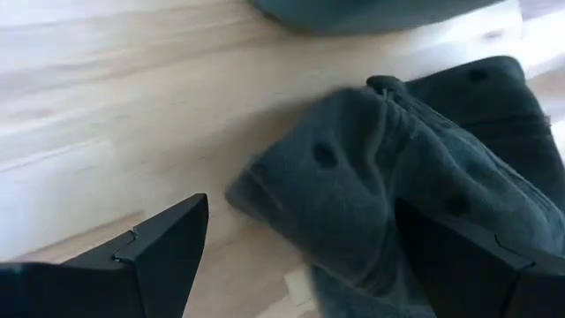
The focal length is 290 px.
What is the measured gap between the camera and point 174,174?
0.405ft

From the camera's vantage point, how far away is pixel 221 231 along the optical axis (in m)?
0.132

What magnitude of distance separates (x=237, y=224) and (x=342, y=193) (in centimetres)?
5.8

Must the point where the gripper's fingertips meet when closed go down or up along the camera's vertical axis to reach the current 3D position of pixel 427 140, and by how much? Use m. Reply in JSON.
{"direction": "up", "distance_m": 0.028}

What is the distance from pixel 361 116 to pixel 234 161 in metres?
0.060

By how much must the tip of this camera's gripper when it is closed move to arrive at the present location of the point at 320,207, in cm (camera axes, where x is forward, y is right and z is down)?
(-1.5, 0.2, -0.4)

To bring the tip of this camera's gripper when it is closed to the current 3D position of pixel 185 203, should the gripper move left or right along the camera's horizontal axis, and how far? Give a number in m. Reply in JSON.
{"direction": "left", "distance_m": 0.043}

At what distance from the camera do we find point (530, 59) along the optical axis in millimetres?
232

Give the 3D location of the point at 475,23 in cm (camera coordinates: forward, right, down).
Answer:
(20.4, 13.8, -10.0)

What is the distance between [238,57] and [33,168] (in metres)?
0.092

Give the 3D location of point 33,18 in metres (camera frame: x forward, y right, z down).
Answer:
(0.103, -0.091, -0.052)

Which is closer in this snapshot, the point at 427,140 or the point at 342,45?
the point at 427,140

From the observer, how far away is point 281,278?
0.144m

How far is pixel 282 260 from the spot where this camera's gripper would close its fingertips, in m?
0.048

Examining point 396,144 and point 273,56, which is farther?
point 273,56

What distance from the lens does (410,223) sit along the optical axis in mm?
96

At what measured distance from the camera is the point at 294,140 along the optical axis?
0.099 meters

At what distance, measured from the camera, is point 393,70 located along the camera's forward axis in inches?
6.80

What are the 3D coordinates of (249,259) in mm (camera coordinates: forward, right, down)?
(137, -17, 47)

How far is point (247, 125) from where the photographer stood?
136 millimetres

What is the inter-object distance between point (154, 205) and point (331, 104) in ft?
0.278

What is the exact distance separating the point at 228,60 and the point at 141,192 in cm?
7.0

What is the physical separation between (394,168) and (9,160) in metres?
0.143

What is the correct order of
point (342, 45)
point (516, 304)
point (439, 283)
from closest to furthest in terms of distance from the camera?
1. point (516, 304)
2. point (439, 283)
3. point (342, 45)

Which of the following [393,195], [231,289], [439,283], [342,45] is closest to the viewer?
[439,283]

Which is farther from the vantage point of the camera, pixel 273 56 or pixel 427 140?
pixel 273 56

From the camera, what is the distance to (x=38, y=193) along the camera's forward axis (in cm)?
10.4
